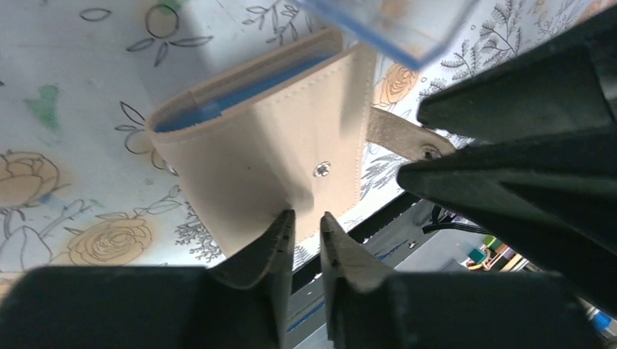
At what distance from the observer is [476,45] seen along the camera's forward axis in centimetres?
18.0

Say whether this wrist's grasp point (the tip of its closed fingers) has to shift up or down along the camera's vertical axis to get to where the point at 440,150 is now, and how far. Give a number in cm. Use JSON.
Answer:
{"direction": "up", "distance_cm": 2.9}

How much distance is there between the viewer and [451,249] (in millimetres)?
546

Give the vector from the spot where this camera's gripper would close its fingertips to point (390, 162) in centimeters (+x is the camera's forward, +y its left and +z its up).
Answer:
(5.7, -5.5, 2.9)

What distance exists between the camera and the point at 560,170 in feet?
0.235

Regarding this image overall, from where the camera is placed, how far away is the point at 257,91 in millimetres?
105

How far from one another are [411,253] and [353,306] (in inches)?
13.20

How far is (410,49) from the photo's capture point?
0.147 metres

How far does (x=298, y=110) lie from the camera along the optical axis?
108mm

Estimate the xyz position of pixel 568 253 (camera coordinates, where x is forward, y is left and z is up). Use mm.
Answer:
(92, -77, -23)

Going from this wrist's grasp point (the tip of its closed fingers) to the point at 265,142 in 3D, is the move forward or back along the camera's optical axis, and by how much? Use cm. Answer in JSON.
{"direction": "back", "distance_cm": 4.0}

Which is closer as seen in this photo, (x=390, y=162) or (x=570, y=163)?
(x=570, y=163)

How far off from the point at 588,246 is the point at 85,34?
0.478ft

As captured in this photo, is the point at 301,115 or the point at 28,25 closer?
the point at 28,25

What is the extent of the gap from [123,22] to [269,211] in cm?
8.6

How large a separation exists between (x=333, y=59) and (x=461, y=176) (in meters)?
0.054

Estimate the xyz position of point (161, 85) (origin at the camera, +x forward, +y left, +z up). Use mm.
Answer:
(90, 43, 27)

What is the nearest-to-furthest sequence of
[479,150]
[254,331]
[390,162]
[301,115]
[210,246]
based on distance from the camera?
[254,331], [479,150], [301,115], [210,246], [390,162]

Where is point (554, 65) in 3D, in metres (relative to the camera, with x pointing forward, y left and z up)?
(0.090, -0.071, 0.033)

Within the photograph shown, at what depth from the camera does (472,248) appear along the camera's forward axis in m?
0.692

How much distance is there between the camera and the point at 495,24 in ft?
0.584

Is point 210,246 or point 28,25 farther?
point 210,246

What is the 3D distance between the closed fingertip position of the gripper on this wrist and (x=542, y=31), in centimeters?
22.1

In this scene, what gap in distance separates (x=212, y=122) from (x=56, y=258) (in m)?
0.073

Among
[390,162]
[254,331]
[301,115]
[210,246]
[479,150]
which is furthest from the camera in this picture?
[390,162]

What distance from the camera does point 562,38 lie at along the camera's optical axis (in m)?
0.089

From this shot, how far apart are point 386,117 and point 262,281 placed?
8.6 cm
